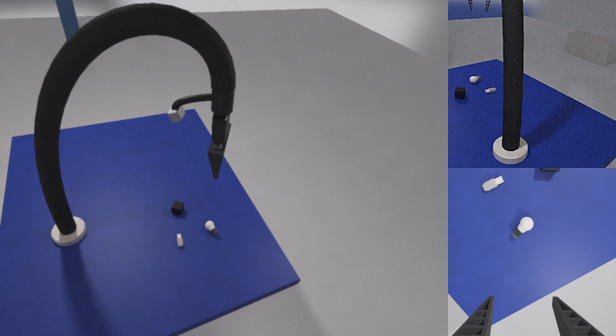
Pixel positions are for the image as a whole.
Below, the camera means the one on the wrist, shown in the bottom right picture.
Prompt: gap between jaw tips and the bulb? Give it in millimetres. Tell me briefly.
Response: Approximately 258 millimeters.

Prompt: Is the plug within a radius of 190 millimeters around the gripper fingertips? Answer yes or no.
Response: No

